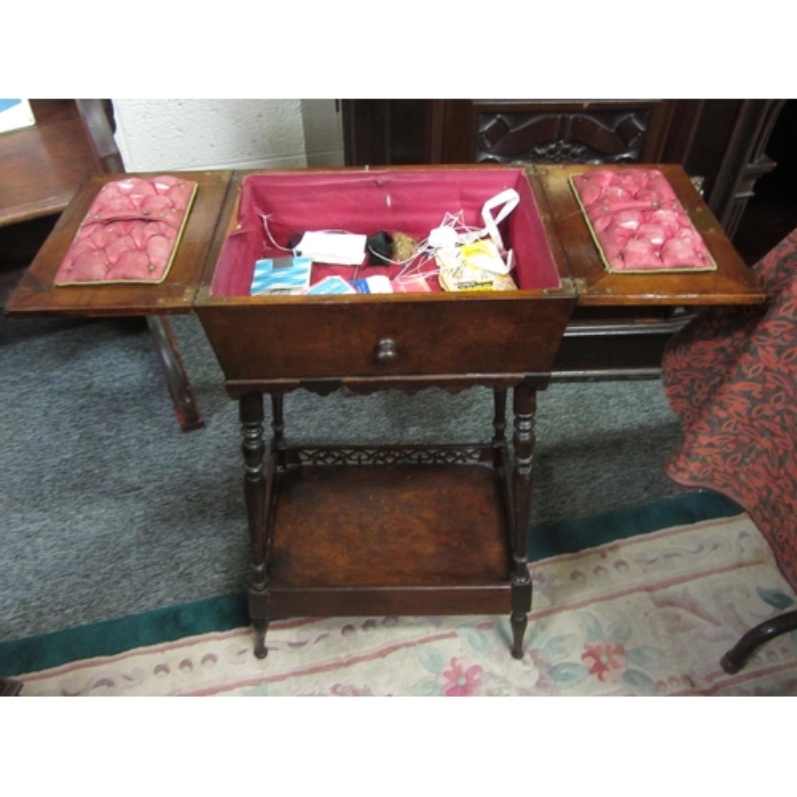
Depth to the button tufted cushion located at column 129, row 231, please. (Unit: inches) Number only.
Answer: 56.9
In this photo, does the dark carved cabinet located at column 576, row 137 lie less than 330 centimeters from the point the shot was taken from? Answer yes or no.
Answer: yes
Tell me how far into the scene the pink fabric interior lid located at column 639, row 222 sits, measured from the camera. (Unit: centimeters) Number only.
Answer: 146.1
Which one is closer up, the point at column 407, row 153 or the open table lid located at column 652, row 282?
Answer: open table lid located at column 652, row 282
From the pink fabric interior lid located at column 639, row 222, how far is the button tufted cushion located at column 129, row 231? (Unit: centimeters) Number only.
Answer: 66.7
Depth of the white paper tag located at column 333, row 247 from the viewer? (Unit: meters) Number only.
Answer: 1.573
